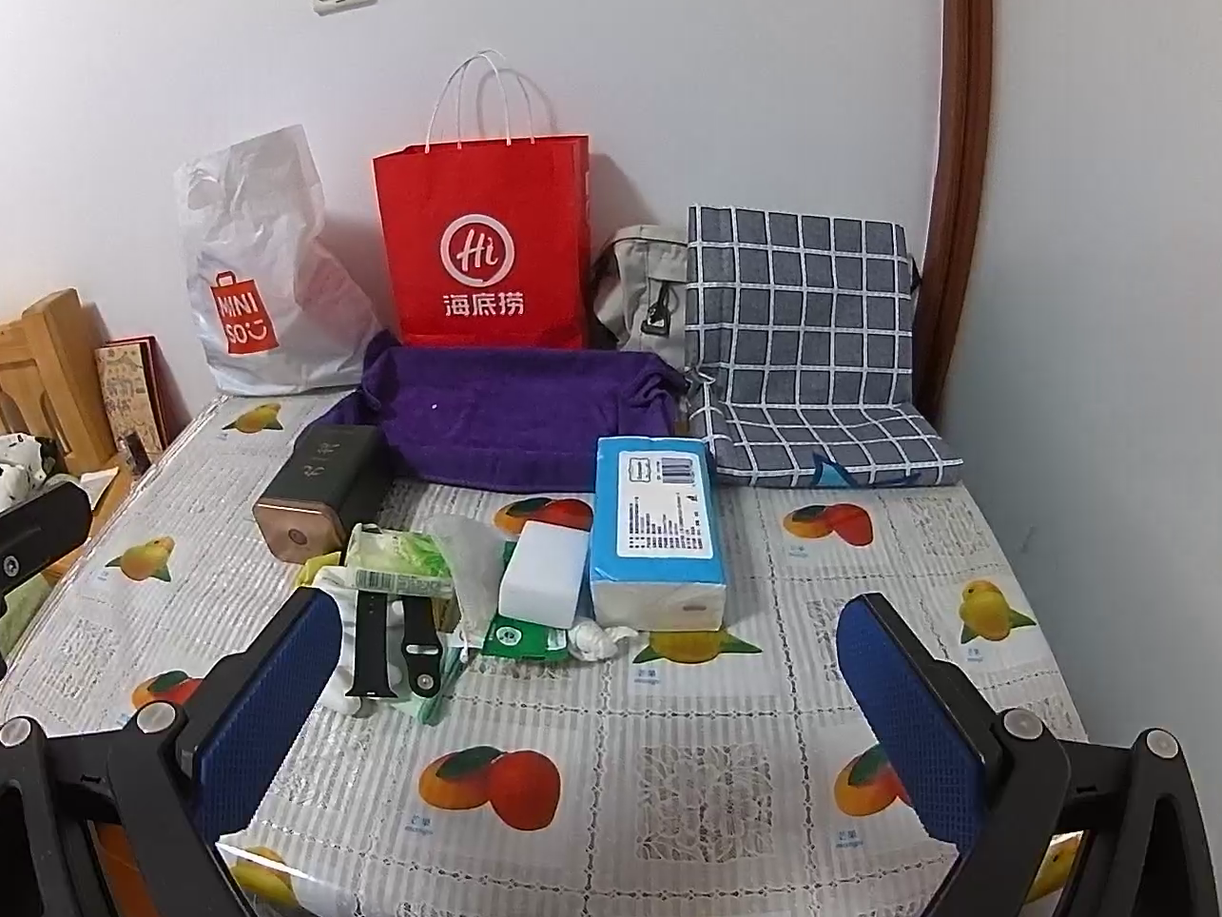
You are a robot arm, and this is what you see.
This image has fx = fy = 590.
Set down on a tray, which would leave less free space on it, the red paper bag seen at (485, 224) or the white sponge block seen at (543, 579)?
Answer:
the red paper bag
Would a photo of the red paper bag seen at (485, 224) taken from the same distance as one of the white sponge block seen at (543, 579) show it larger?
Answer:
yes
